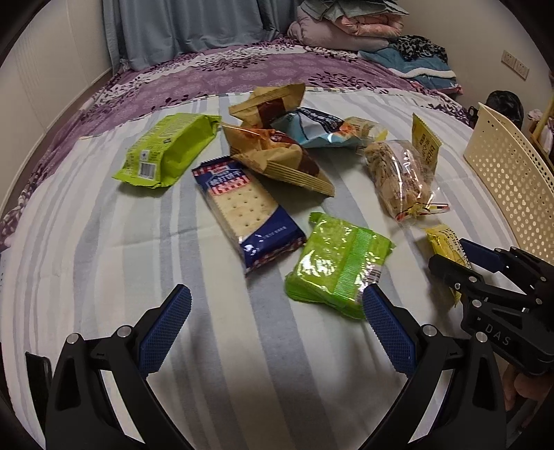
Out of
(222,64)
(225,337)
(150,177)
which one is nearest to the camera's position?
(225,337)

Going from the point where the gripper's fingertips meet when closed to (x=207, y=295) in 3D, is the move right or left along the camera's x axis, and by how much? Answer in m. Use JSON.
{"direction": "left", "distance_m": 0.049}

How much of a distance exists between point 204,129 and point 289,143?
14.2 cm

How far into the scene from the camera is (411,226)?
0.171 metres

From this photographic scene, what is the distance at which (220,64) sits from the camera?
68.7cm

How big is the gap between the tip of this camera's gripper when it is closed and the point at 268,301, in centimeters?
2.3

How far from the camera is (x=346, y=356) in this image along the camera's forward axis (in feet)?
0.391

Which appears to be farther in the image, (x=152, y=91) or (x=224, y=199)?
(x=152, y=91)

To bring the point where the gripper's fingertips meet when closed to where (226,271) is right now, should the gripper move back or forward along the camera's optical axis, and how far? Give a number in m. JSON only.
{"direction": "forward", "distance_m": 0.025}

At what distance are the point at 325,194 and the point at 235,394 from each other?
18.0 centimetres

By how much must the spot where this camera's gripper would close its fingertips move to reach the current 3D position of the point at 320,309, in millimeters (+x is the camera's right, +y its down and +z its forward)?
(32, 23, 9)

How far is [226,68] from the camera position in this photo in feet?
2.117

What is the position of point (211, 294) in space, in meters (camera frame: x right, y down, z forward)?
(-0.046, 0.050, 0.146)

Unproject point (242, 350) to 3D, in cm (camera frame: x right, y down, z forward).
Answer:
(-2.2, 8.4, 12.6)

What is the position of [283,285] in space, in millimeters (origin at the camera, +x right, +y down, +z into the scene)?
(7, 43, 150)

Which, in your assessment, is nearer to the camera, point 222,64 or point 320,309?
point 320,309

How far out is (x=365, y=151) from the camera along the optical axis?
19.4cm

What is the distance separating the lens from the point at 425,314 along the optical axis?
0.128m

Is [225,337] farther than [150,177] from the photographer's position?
No

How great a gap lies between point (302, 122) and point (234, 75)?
1.949 feet

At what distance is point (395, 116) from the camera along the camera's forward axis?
309mm

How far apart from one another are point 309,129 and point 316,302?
16.3 cm

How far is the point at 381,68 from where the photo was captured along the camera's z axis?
2.450 feet

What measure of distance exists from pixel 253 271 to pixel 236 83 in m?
0.628

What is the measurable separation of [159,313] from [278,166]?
0.112m

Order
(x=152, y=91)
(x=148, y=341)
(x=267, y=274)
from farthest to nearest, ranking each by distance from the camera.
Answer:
(x=152, y=91)
(x=267, y=274)
(x=148, y=341)

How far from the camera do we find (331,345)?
0.410 ft
